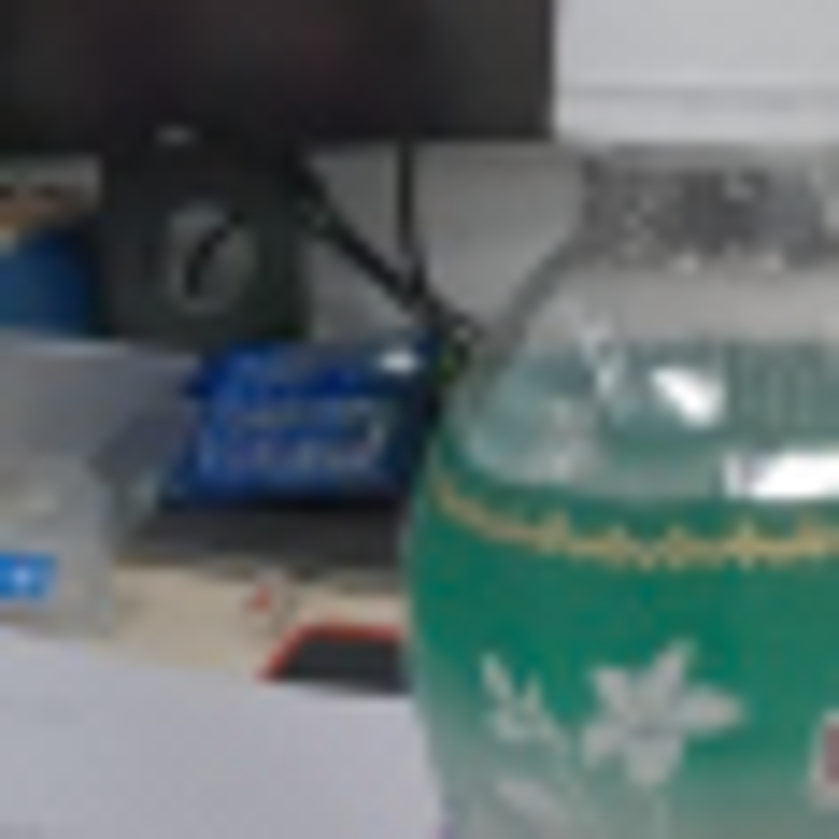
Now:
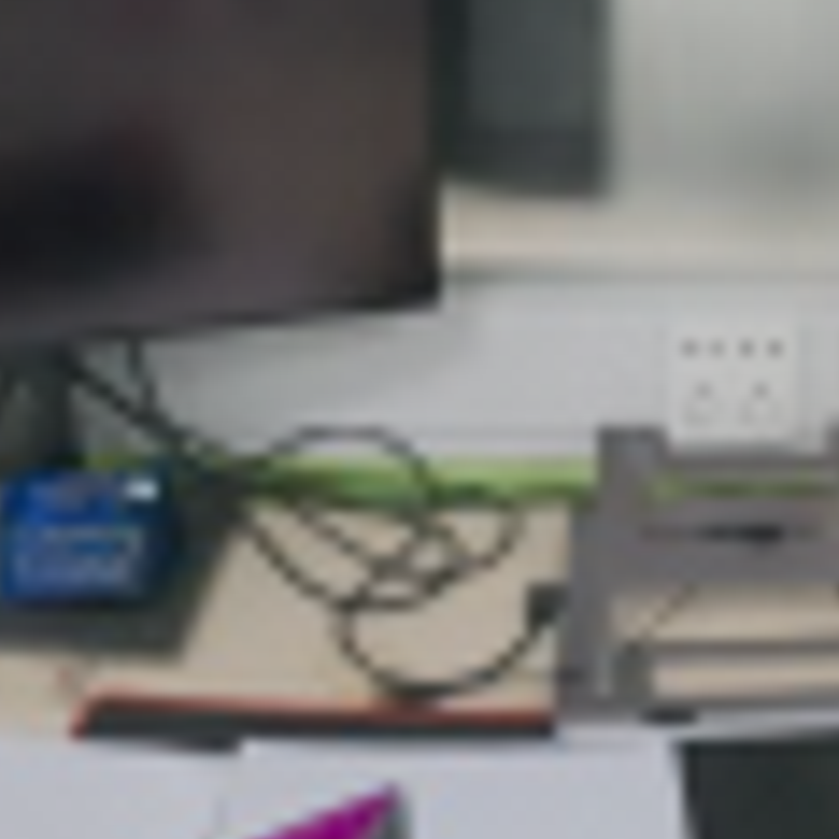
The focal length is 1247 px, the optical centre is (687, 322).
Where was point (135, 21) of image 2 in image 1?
out of view
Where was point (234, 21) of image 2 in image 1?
out of view
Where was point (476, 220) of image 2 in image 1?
out of view
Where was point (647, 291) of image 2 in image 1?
out of view
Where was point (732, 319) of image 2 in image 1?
out of view
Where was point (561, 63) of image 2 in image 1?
out of view
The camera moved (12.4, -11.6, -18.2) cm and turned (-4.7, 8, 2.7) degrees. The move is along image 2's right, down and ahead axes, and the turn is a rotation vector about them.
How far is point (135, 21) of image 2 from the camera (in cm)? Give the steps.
Same point in image 1: out of view, so can't triangulate
Depth ≈ 58.5 cm
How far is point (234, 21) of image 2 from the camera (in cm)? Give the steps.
Same point in image 1: out of view, so can't triangulate
Depth ≈ 60.6 cm
